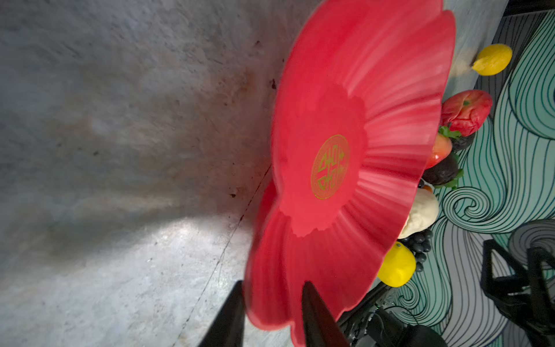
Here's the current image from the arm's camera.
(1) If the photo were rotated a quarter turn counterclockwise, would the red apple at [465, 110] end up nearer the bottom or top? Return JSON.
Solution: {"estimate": "top"}
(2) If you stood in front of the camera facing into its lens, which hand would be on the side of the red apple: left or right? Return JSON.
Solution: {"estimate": "left"}
